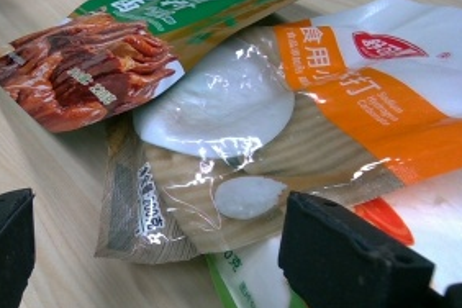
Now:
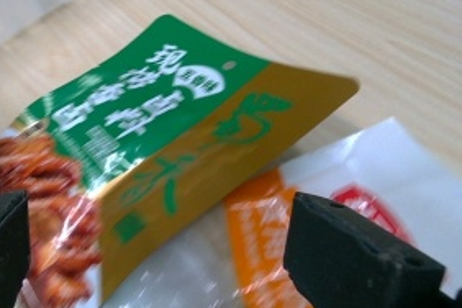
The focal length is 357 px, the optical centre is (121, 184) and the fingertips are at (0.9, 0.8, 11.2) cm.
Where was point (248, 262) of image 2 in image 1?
[294, 69]
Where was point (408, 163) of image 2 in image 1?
[408, 10]
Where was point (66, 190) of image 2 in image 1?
[136, 31]
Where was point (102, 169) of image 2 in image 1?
[165, 22]
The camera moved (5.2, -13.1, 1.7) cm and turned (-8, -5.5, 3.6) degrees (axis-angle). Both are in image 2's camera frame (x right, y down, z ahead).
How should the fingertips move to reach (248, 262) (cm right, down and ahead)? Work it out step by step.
Match in image 1: (294, 69)
Lens distortion: small
Without the rotation = (294, 69) rotated by (8, 5.5, -3.6) degrees = (341, -11)
Shift in y = -11 − 262 = -273 px
Pixels from centre = -11 − 184 = -195 px
Depth = (focal length × move down − pixels from centre × move ahead) / shift = (357 × (-13.1) − (-195) × 1.7) / (-273) = (-4676.7 − (-331.5)) / (-273) = -4345.2 / (-273) = 15.9 cm
Right of the camera = (x − centre x) × depth / focal length = (248 − 121) × 15.9 / 357 = 5.7 cm
Down from the camera = (y − centre y) × depth / focal length = (262 − 184) × 15.9 / 357 = 3.5 cm
Offset = (right, down, depth) − fingertips = (5.7, 3.5, 15.9) − (0.9, 0.8, 11.2) = (4.8, 2.7, 4.7) cm
Between the fingers? no
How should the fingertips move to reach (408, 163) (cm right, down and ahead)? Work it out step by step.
Match in image 1: (408, 10)
Lens distortion: small
Without the rotation = (408, 10) rotated by (8, 5.5, -3.6) degrees = (485, -100)
Shift in y = -100 − 163 = -263 px
Pixels from centre = -100 − 184 = -284 px
Depth = (focal length × move down − pixels from centre × move ahead) / shift = (357 × (-13.1) − (-284) × 1.7) / (-263) = (-4676.7 − (-482.8)) / (-263) = -4193.9 / (-263) = 15.9 cm
Right of the camera = (x − centre x) × depth / focal length = (408 − 121) × 15.9 / 357 = 12.8 cm
Down from the camera = (y − centre y) × depth / focal length = (163 − 184) × 15.9 / 357 = -0.9 cm
Offset = (right, down, depth) − fingertips = (12.8, -0.9, 15.9) − (0.9, 0.8, 11.2) = (11.9, -1.7, 4.7) cm
Between the fingers? no
